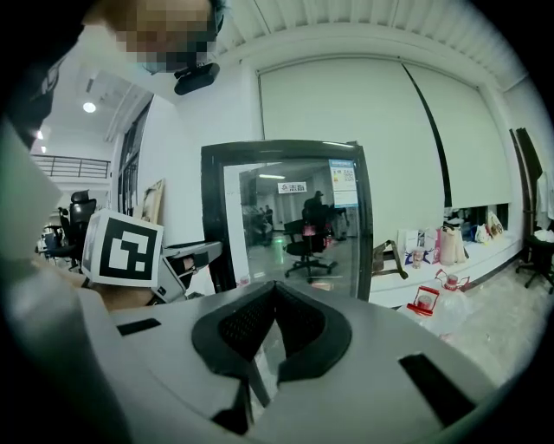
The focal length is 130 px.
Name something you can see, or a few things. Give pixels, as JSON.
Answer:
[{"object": "glass door", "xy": [290, 216]}]

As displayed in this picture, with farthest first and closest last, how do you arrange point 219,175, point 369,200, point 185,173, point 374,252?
1. point 185,173
2. point 374,252
3. point 369,200
4. point 219,175

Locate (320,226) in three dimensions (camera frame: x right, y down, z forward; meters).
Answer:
(0.100, 0.015, 0.289)

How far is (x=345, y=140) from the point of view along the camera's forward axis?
945 mm

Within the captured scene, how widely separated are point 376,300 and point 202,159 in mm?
1195

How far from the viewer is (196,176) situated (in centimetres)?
119.3

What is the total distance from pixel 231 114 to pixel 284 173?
4.302 ft

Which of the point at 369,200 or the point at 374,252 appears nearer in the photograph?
the point at 369,200

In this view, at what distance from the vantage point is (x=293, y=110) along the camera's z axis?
3.415 feet

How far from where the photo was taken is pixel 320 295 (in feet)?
0.279

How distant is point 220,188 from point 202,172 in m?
0.047

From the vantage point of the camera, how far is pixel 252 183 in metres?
0.255

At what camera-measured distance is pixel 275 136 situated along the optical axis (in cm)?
110.1

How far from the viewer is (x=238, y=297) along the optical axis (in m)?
0.085

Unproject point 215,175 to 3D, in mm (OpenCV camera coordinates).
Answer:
(-115, -83, 224)

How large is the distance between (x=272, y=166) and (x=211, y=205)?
0.141m

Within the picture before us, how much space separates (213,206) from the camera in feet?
0.741

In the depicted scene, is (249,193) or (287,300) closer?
(287,300)
